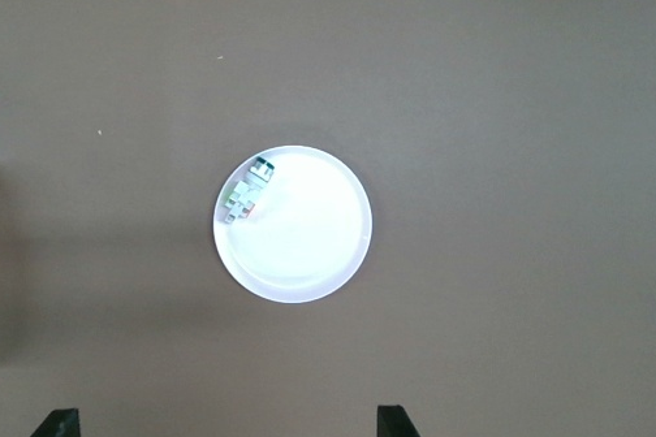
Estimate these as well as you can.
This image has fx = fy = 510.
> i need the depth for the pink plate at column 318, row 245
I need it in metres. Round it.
about 0.60 m
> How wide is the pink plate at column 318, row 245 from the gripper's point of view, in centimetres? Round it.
about 18 cm
